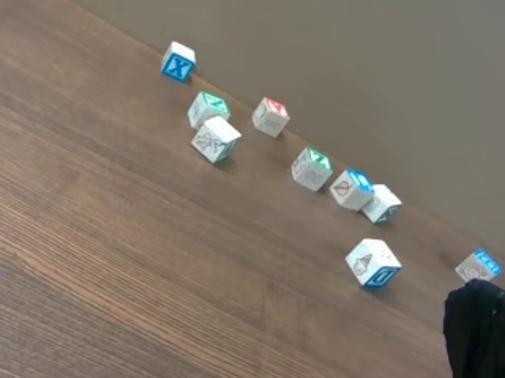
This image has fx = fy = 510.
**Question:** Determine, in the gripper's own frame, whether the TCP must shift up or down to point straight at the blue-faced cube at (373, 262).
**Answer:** down

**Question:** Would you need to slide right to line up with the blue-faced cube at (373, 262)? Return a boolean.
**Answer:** true

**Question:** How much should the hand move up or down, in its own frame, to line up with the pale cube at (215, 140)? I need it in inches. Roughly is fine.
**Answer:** 6 down

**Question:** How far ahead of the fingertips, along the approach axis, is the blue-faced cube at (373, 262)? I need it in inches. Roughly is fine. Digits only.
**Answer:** 11

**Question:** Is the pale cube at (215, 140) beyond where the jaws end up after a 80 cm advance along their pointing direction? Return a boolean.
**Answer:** false

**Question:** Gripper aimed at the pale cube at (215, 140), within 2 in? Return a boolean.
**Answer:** false

